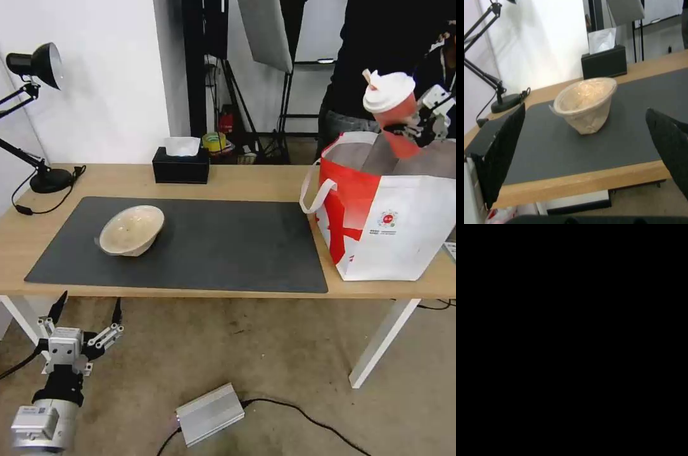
Compare the depth of pixel [644, 102] and pixel [660, 75]. Which is farther?
pixel [660, 75]
Tell me which of pixel [465, 159] and pixel [494, 63] sits nearer to the lens.
pixel [465, 159]
Which object has the greater depth, pixel [539, 41] or pixel [553, 136]?
pixel [539, 41]
Find the distance between pixel [679, 56] and the camera. (Unit: millimeters)
719
What is the true 3D distance from pixel [539, 41] to pixel [553, 136]? (Unit: millimeters)
549
How far are pixel [494, 63] and pixel [644, 102] from each other? (Unit: millimeters)
783
